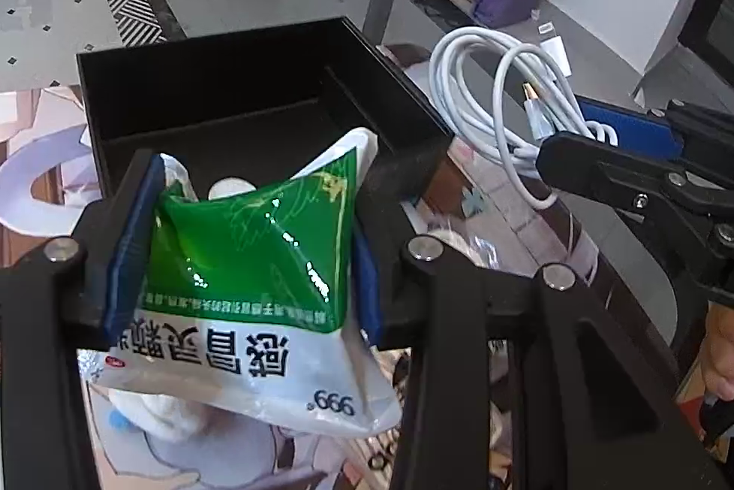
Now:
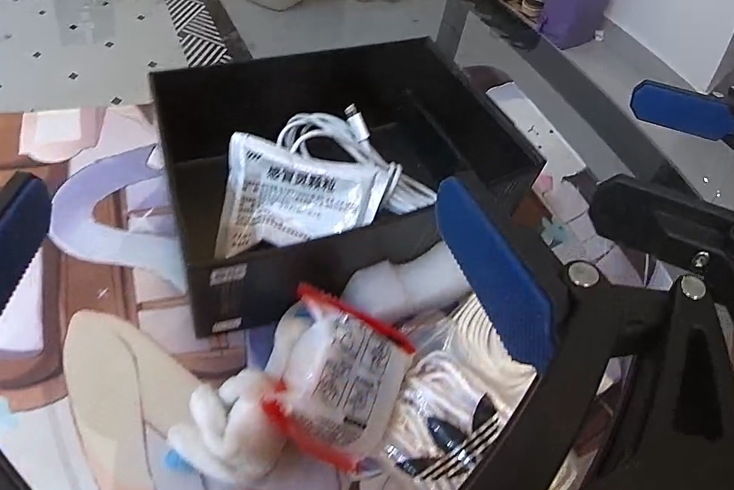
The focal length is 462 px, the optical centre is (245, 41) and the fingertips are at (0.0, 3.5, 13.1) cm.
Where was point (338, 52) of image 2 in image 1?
[260, 32]
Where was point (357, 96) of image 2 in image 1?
[280, 73]
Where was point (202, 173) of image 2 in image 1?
[130, 149]
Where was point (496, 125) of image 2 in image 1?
[411, 100]
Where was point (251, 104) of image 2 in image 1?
[176, 83]
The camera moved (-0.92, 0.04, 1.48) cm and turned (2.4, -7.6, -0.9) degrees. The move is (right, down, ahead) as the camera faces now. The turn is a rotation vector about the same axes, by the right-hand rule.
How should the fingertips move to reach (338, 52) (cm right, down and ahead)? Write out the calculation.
Same point in image 1: (260, 32)
Lens distortion: too large to triangulate
Depth by eye ≈ 26.1 cm
Right of the camera = (x − centre x) × depth ÷ focal length = (338 − 245) × 26.1 ÷ 462 = 5.3 cm
Down from the camera = (y − centre y) × depth ÷ focal length = (52 − 41) × 26.1 ÷ 462 = 0.6 cm
From the fingertips = (right, down, depth) − fingertips = (5.3, 0.6, 26.1) − (0.0, 3.5, 13.1) = (5.3, -2.9, 13.0) cm
Between the fingers? no
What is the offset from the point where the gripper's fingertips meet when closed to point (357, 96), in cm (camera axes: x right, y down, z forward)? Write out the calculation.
Same point in image 1: (280, 73)
Lens distortion: too large to triangulate
Depth by eye ≈ 28.2 cm
Right of the camera ≈ 7.0 cm
Down from the camera ≈ 3.5 cm
From the fingertips = (right, down, depth) − fingertips = (7.0, 3.5, 28.2) − (0.0, 3.5, 13.1) = (7.0, 0.0, 15.1) cm
Between the fingers? no
